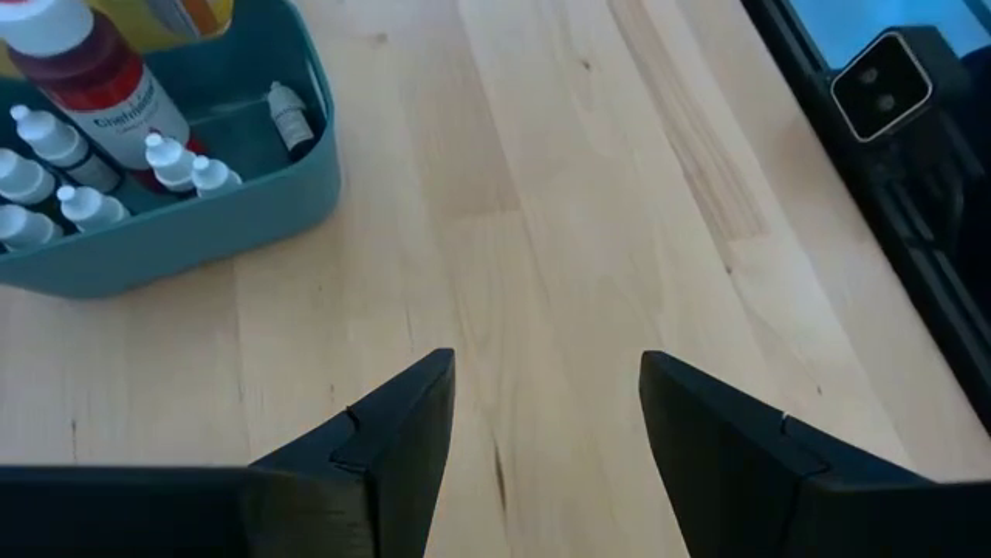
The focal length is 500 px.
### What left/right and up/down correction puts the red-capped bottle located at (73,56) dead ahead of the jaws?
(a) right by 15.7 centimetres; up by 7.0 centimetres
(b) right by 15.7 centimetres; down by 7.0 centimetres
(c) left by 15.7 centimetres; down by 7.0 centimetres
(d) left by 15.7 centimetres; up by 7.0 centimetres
(d) left by 15.7 centimetres; up by 7.0 centimetres

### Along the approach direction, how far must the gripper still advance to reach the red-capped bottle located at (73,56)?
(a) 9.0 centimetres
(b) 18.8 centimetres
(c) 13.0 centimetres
(a) 9.0 centimetres

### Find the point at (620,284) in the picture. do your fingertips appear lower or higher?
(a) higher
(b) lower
(b) lower

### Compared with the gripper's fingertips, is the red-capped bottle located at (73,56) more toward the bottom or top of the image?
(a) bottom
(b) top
(b) top

